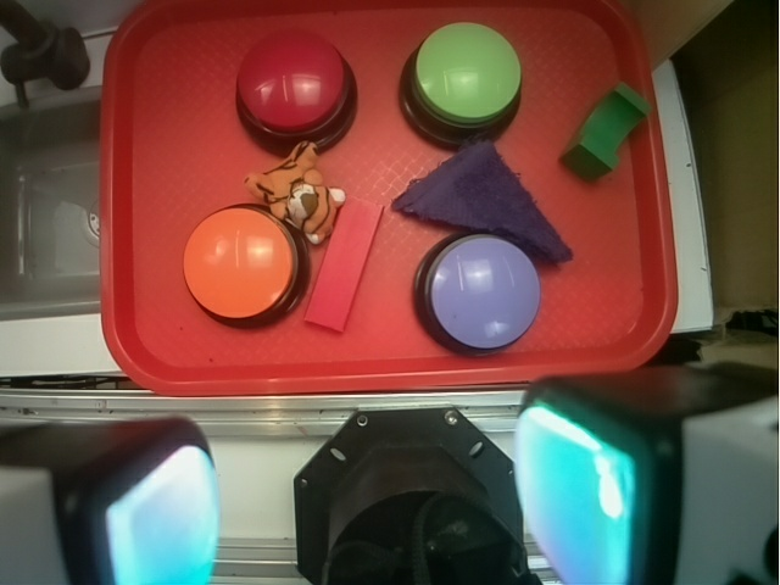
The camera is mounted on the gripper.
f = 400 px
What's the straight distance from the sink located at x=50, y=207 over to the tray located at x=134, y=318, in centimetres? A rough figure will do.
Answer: Looks like 13 cm.
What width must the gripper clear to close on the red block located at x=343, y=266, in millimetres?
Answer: 26 mm wide.
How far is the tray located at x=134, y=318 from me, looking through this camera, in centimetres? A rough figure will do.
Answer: I'd say 28 cm.
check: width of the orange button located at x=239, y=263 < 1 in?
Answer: no
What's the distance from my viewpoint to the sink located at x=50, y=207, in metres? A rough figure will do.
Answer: 0.31 m, roughly.
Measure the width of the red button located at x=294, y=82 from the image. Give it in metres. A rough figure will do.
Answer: 0.07 m wide.
